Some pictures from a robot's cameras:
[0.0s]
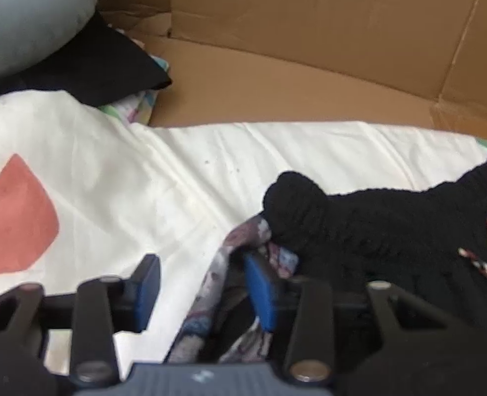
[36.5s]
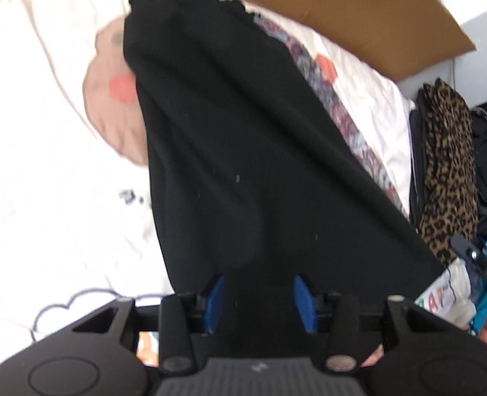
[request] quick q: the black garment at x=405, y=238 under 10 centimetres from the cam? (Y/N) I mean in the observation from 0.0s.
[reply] N
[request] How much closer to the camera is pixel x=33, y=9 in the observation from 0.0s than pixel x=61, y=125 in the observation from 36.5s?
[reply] 2.8 centimetres
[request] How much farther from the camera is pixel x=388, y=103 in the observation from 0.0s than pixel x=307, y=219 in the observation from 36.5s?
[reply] 4.5 centimetres
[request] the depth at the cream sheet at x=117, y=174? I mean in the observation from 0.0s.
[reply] Approx. 20.8 centimetres
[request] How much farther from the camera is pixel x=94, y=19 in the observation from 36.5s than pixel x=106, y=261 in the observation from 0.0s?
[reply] 4.1 centimetres
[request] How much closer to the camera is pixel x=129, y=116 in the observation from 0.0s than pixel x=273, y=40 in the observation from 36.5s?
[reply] 5.4 centimetres
